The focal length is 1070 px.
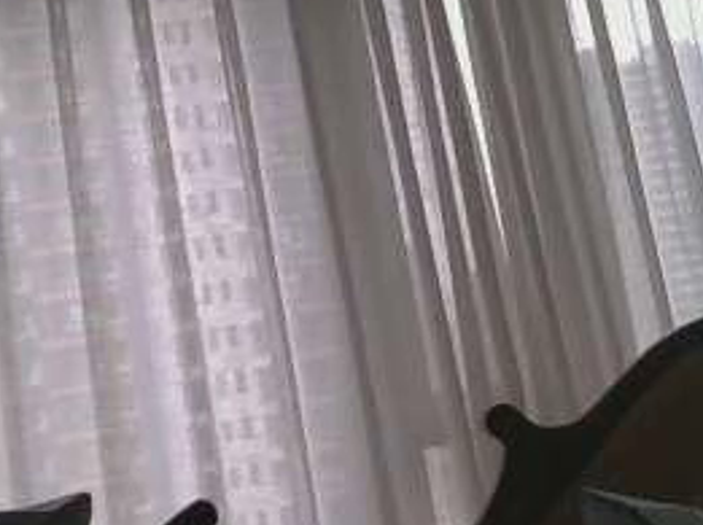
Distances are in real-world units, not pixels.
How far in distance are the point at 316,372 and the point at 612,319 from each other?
723 mm

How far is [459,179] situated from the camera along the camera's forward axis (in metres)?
2.543

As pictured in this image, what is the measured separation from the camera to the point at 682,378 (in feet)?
6.236

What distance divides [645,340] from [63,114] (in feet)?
4.802

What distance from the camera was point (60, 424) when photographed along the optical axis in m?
2.292

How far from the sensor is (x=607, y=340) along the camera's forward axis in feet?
8.331

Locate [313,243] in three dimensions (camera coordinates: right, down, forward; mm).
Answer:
(-91, -46, 2454)

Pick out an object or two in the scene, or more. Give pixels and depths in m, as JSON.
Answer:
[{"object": "sheer curtains", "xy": [308, 176], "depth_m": 2.478}]

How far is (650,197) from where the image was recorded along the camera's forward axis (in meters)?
2.620

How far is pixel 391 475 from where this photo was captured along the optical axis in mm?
2396

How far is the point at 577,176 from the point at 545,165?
0.273ft

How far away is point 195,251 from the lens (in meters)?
2.404

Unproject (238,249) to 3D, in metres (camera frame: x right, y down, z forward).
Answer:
(-0.263, -0.033, 2.422)

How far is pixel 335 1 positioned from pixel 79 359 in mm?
1046

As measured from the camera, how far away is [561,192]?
2.587m
